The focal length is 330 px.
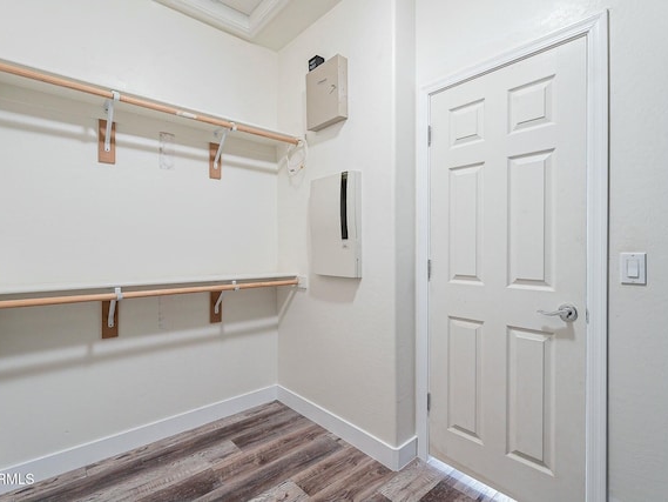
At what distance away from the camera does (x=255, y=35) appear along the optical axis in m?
2.42

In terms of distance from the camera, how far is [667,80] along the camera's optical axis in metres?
1.21

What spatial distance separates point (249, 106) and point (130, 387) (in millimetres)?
2068

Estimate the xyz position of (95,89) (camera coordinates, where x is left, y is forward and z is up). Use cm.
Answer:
(118, 161, 79)

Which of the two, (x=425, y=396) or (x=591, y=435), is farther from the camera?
(x=425, y=396)

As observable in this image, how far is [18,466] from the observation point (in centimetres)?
162

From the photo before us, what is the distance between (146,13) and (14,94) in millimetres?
910

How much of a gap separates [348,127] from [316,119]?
0.25 meters

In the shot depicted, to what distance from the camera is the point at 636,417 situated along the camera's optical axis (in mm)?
1274

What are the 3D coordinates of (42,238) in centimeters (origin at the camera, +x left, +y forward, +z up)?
(151, 169, 7)

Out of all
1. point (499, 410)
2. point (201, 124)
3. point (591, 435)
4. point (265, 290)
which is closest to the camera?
point (591, 435)

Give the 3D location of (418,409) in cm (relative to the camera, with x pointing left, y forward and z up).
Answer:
(-48, 193, -91)

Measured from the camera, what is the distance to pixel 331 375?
2.20 m

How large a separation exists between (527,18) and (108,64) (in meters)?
2.20

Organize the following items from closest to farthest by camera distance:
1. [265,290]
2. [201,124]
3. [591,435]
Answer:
[591,435] → [201,124] → [265,290]

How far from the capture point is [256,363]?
2.53 meters

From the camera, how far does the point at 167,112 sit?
1.86m

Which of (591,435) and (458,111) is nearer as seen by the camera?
(591,435)

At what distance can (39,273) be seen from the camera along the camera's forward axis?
1.68 m

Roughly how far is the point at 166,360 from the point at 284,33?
7.91ft

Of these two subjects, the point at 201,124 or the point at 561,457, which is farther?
the point at 201,124

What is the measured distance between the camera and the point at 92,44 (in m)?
1.84

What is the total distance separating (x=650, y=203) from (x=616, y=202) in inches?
3.7
